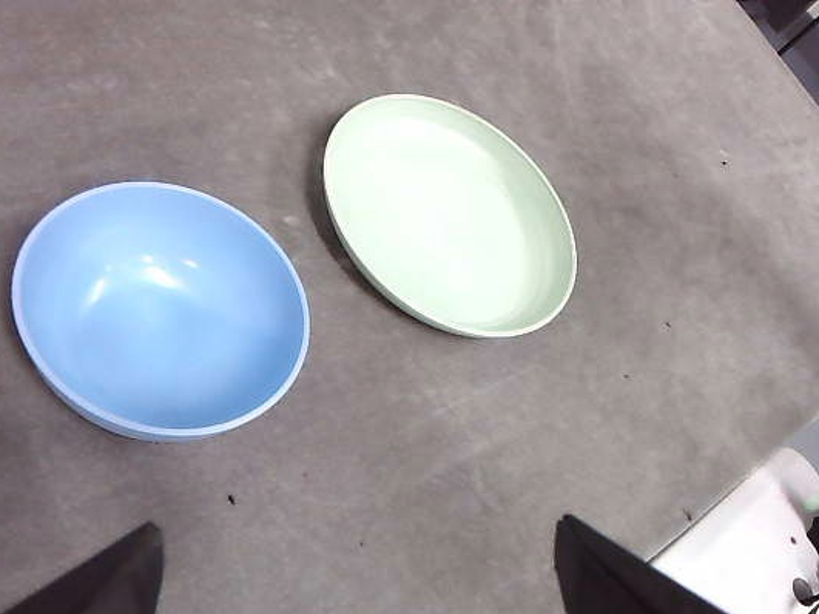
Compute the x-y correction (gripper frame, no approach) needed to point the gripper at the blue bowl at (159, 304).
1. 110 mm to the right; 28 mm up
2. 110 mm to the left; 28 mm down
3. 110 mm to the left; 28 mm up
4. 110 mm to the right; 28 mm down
2.
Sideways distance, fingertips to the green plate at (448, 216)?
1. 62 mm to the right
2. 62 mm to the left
1.
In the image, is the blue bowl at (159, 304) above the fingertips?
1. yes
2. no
1.
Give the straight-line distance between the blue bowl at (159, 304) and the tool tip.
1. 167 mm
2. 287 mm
2.
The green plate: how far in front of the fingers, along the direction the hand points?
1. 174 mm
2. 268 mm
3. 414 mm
3.
